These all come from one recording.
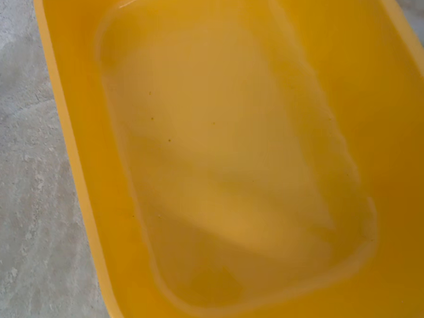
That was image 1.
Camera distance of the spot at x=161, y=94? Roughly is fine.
Approximately 0.22 m.
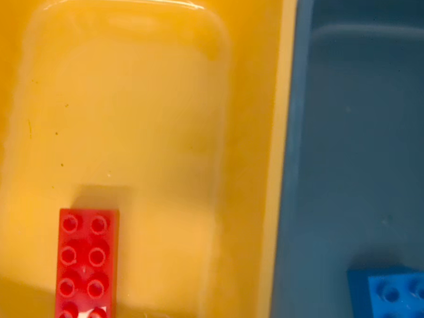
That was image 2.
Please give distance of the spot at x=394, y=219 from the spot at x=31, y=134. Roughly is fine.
Approximately 0.22 m.
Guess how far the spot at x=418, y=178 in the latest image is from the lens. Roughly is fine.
Approximately 0.22 m.
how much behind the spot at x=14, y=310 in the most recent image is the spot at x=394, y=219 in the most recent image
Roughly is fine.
Approximately 0.04 m.
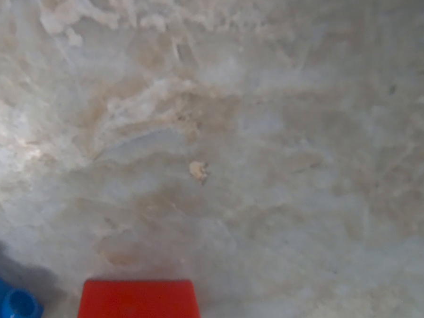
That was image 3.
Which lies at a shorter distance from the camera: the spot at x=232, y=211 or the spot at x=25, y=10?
The spot at x=25, y=10.
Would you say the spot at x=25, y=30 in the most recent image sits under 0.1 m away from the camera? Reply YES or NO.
YES.
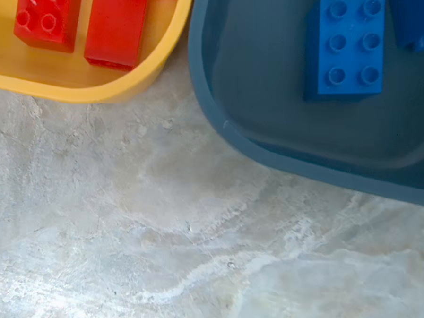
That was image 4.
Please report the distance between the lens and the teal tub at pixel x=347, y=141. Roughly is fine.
Approximately 0.21 m.
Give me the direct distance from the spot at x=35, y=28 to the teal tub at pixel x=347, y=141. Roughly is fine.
Approximately 0.19 m.
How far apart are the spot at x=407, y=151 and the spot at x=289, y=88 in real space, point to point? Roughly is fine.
Approximately 0.07 m.
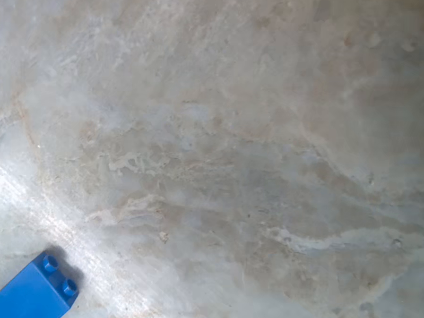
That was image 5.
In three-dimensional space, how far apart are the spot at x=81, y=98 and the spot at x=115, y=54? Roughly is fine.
Approximately 0.03 m.
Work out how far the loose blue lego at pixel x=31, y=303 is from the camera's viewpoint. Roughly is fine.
Approximately 0.15 m.
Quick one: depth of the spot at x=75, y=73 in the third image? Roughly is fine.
Approximately 0.07 m.
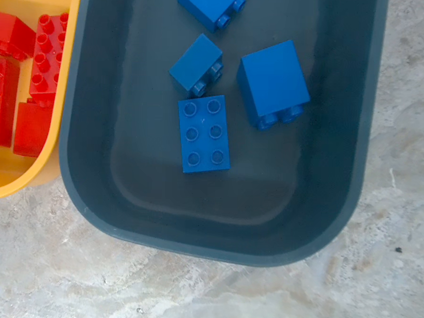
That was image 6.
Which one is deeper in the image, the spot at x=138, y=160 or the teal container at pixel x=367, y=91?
The spot at x=138, y=160.
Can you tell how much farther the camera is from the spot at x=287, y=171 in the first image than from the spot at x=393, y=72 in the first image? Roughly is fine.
Approximately 0.04 m.
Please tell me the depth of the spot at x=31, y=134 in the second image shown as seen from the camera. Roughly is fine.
Approximately 0.18 m.
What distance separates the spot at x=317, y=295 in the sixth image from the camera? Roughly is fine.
Approximately 0.24 m.
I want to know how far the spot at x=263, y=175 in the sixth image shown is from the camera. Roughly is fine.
Approximately 0.24 m.
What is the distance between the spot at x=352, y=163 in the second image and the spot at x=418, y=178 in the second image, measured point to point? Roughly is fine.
Approximately 0.04 m.
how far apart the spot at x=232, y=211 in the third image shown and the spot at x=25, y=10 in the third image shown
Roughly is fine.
Approximately 0.07 m.
